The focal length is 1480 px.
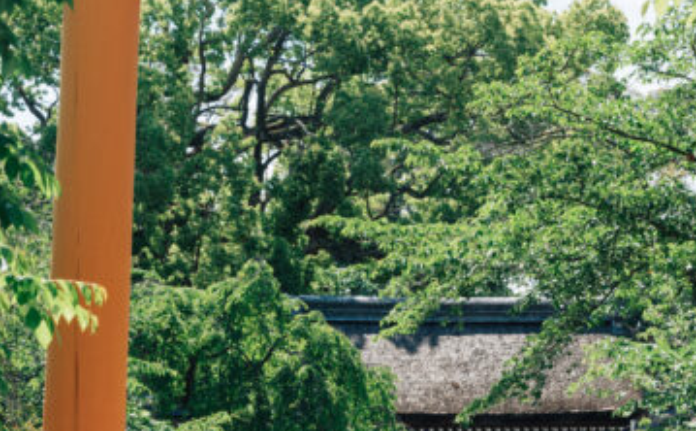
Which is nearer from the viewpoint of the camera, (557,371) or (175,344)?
(175,344)

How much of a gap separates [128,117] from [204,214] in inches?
843

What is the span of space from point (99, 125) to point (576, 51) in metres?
5.05

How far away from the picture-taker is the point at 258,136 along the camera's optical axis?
36.3 meters

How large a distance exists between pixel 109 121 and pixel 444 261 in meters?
3.89

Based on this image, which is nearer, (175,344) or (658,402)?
(658,402)

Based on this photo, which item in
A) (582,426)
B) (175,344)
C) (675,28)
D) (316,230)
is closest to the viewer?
(675,28)

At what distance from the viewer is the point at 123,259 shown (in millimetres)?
10922

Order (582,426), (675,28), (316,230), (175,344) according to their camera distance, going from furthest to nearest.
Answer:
1. (316,230)
2. (582,426)
3. (175,344)
4. (675,28)

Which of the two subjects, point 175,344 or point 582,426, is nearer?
point 175,344

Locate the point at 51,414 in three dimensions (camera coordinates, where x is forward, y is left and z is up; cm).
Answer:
(1082, 214, -144)

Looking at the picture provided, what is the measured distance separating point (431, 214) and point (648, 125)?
61.7ft

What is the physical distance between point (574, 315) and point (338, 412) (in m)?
10.6

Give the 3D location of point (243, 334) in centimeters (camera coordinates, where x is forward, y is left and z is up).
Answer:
(2374, 167, -191)

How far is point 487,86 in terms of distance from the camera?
1453cm

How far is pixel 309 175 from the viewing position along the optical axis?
33401 millimetres

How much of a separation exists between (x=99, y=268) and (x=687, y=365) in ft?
19.3

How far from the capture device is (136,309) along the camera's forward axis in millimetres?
22932

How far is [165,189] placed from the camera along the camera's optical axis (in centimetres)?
3093

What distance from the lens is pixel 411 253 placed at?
1449 cm

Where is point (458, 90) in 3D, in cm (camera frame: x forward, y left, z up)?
(3446, -259, 292)

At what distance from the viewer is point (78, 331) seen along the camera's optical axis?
10.9m

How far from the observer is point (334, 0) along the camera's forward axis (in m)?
33.8
